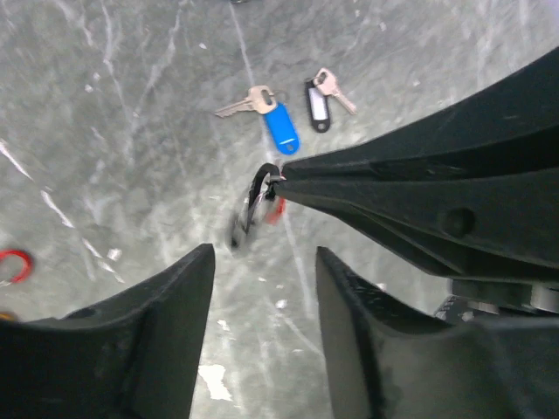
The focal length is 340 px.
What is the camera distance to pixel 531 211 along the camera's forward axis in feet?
0.243

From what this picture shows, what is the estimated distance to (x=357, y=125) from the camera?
332 mm

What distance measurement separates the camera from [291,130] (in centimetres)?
29.8

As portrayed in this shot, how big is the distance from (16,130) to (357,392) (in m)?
0.264

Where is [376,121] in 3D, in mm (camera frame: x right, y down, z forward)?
(97, -90, 340)

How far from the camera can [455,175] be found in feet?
0.330

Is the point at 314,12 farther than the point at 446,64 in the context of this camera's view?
No

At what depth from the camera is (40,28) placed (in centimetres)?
23.4

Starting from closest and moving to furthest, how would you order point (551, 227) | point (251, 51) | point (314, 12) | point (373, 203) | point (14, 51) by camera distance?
point (551, 227)
point (373, 203)
point (14, 51)
point (251, 51)
point (314, 12)

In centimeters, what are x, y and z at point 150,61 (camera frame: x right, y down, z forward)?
(-9.8, -11.5, 26.1)

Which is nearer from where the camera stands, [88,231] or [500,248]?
[500,248]

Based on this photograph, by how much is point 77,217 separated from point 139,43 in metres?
0.139

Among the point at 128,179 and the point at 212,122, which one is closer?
the point at 128,179

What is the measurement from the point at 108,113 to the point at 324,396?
305 mm

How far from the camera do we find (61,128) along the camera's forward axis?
23.8 centimetres

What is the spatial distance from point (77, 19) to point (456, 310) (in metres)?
0.445

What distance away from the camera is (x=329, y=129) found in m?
0.320

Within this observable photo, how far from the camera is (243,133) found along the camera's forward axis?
288 mm

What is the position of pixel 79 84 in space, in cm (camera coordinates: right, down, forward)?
(-14.2, -9.2, 24.3)

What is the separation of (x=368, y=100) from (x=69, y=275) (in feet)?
0.979

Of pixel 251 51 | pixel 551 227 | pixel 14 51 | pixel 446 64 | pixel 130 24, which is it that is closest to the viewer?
pixel 551 227

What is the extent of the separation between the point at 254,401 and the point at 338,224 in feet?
0.565

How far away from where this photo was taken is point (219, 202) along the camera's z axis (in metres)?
0.280
